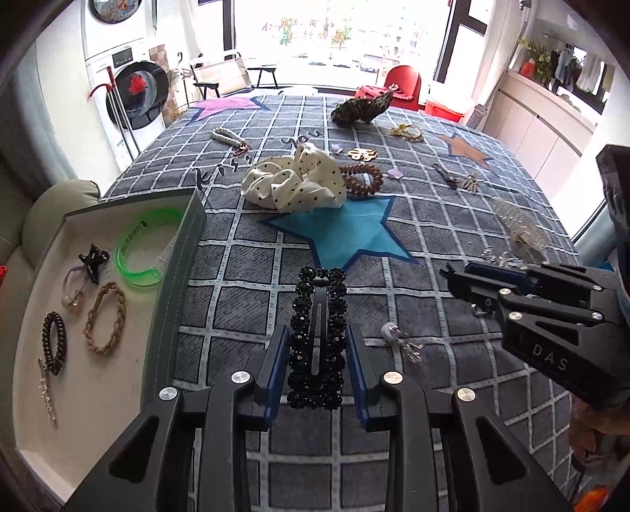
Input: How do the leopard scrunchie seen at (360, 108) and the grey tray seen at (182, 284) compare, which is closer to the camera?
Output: The grey tray
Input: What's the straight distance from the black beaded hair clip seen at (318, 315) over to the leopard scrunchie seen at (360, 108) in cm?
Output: About 33.4 centimetres
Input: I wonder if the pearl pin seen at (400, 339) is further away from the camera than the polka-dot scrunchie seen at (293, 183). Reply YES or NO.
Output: NO
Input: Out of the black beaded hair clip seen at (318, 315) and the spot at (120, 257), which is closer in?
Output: The black beaded hair clip seen at (318, 315)
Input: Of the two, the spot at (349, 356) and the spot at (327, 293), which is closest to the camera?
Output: The spot at (349, 356)
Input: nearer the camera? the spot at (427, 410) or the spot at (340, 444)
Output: The spot at (427, 410)
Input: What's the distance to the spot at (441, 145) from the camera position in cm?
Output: About 34.0 centimetres
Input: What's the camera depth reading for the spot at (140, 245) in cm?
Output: About 18.2 centimetres
